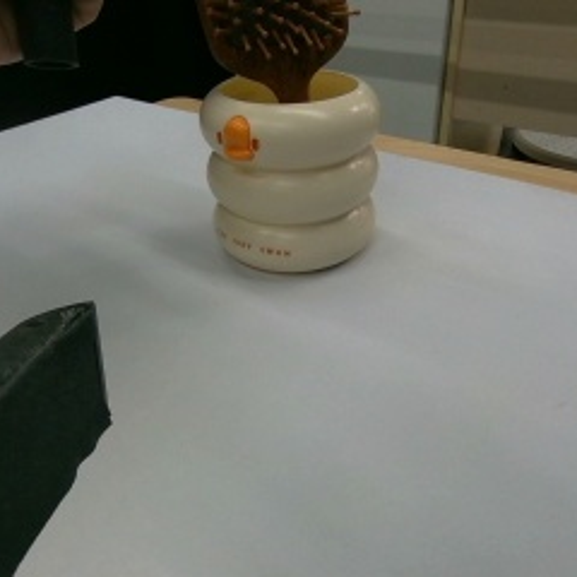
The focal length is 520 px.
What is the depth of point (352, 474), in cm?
20.0
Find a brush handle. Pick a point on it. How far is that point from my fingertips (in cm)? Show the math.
Where the fingertips would meet: at (338, 318), depth ≈ 11.2 cm
Brush handle: at (42, 46), depth ≈ 23.1 cm
Forward = object depth - fingertip depth = 23.1 - 11.2 = 11.9 cm
Right of the fingertips ≈ -12.2 cm
Down from the fingertips ≈ -11.4 cm
Total distance = sqrt(forward^2 + right^2 + down^2) = sqrt(11.9^2 + (-12.2)^2 + (-11.4)^2) = 20.5 cm
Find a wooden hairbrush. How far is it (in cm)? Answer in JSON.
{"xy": [275, 39], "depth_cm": 27.0}
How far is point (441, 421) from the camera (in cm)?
21.9
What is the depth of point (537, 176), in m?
0.462
